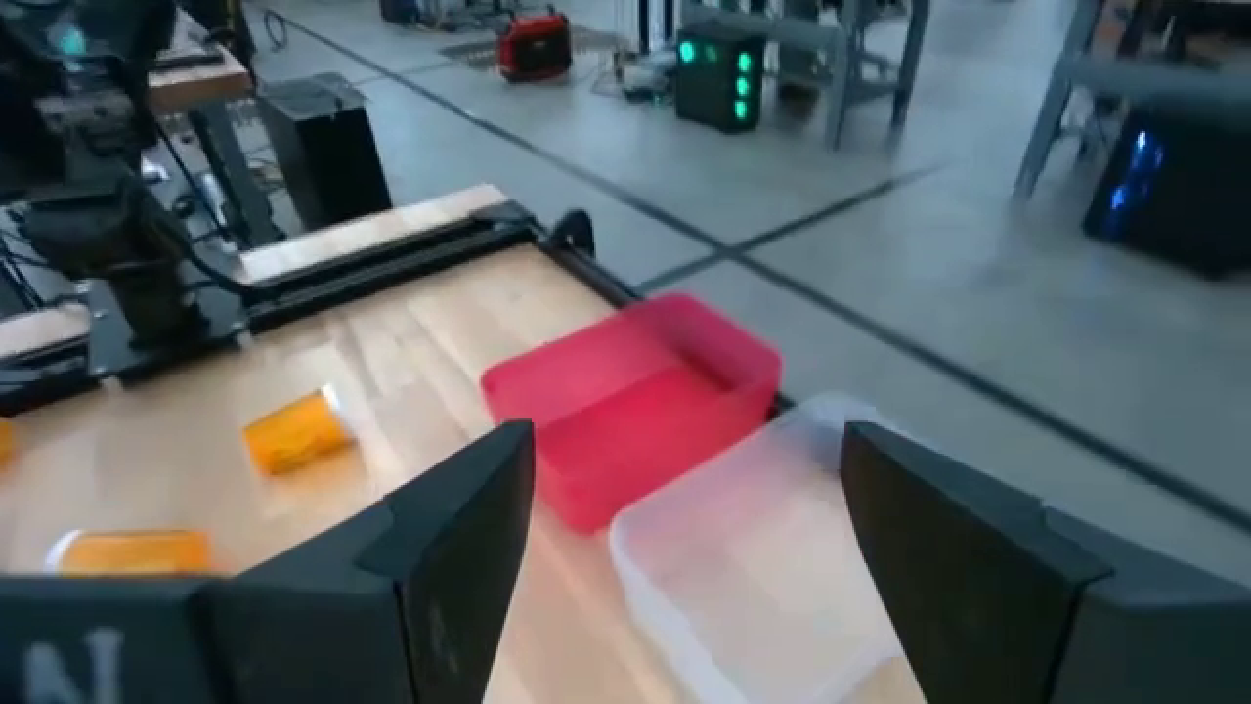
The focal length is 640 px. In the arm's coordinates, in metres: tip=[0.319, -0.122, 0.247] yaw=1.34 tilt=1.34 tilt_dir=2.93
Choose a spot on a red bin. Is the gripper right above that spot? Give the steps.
Red bin: at (626, 399)
Spot straight below the gripper: below the picture
Gap right in the picture ≈ -0.025 m
Gap up in the picture ≈ 0.324 m
Picture right, in the arm's axes = (cos(yaw), sin(yaw)) = (cos(1.34), sin(1.34)) = (0.229, 0.973)
Picture up, in the arm's axes = (-sin(yaw), cos(yaw)) = (-0.973, 0.229)
Move = gap right × picture right + gap up × picture up = -0.025 × (0.229, 0.973) + 0.324 × (-0.973, 0.229) = (-0.321, 0.050) m
Target = tip + move = (0.319, -0.122) + (-0.321, 0.050) = (-0.002, -0.072) m
Length of the move = √((-0.321)² + 0.050²) = 0.325 m
Lined up (within 0.02 m)? 0.325 ≥ 0.02, so no
